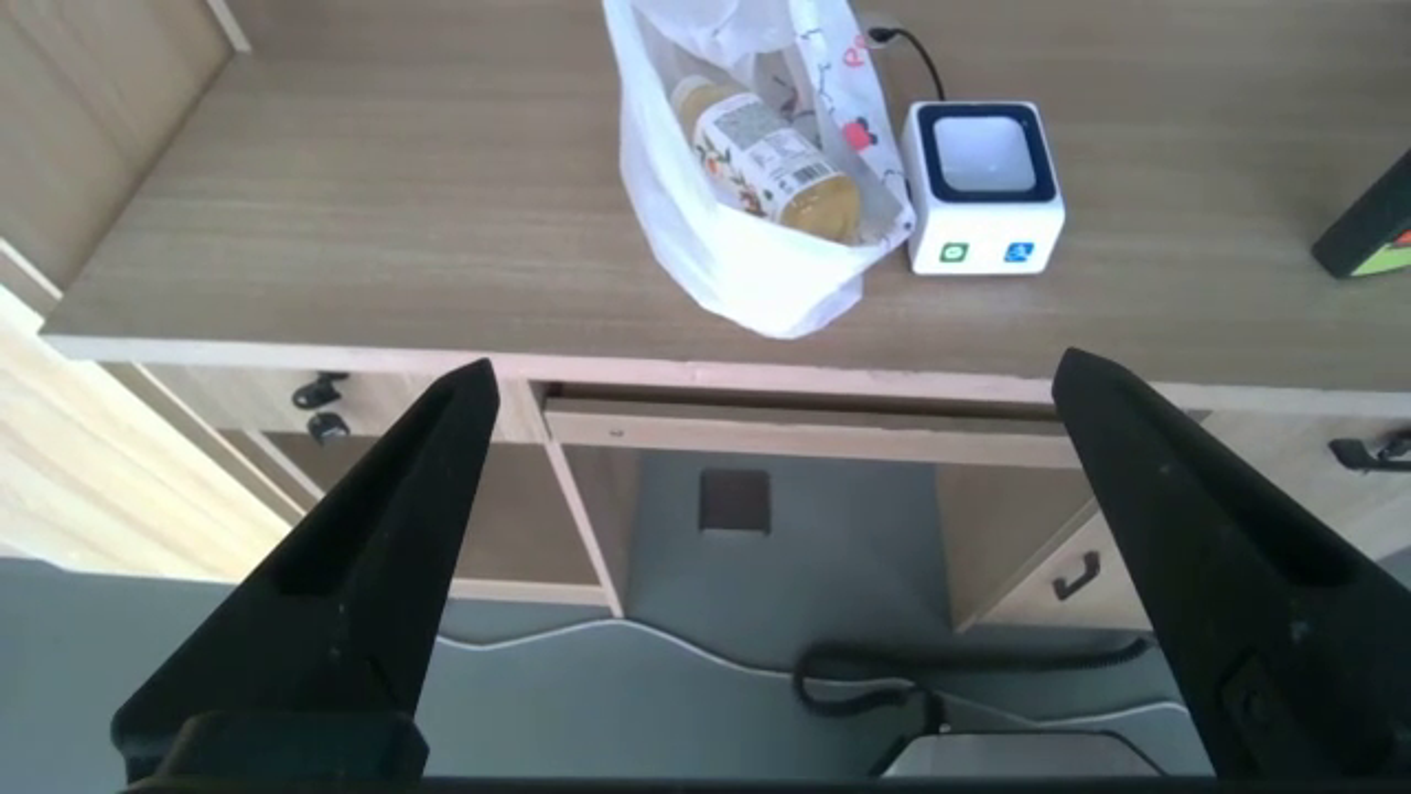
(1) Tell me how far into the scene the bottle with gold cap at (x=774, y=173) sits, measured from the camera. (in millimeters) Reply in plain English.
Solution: Maybe 484 millimetres.
